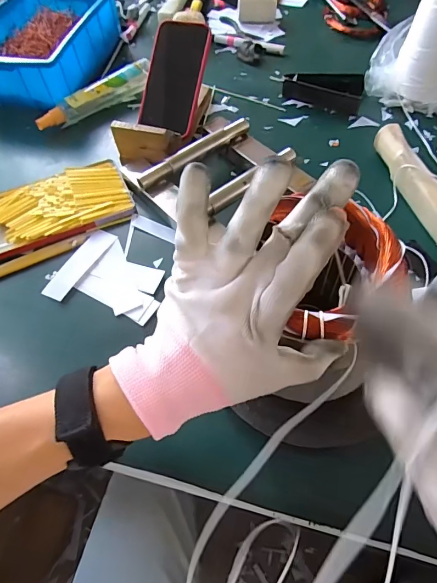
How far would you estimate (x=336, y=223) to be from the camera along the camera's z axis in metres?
0.194

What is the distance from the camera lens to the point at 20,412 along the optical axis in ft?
0.779

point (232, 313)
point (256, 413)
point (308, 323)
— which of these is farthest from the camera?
point (256, 413)

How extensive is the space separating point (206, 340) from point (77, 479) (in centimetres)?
95.3

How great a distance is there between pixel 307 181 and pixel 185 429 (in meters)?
0.327

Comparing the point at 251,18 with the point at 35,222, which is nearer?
the point at 35,222

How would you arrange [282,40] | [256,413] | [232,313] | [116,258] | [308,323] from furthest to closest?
[282,40] > [116,258] > [256,413] > [308,323] > [232,313]

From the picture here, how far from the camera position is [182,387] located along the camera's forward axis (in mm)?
226

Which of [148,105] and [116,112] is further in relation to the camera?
[116,112]

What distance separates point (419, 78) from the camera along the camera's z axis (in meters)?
0.570

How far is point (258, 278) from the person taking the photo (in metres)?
0.215

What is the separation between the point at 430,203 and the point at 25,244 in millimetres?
487

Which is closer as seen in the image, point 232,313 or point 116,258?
point 232,313

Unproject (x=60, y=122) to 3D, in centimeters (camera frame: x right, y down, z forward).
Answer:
(-25.2, -26.9, 62.4)

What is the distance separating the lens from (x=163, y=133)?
509 mm

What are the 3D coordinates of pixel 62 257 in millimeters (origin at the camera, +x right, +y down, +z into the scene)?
(-189, -42, 477)

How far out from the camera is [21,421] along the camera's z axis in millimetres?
234

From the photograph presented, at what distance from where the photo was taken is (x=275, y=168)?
0.181 metres

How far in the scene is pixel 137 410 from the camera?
0.225 meters

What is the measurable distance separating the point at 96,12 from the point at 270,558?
1.160 metres

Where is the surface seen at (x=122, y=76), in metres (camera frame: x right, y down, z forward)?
(-0.160, -0.358, 0.652)

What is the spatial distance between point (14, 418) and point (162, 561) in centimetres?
34.0

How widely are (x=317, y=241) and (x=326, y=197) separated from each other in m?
0.024
